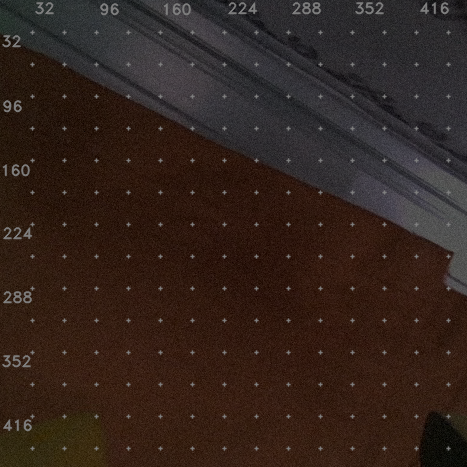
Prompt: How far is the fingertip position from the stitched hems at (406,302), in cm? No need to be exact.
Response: roughly 9 centimeters

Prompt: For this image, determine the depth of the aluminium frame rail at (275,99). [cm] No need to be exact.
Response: roughly 18 centimeters

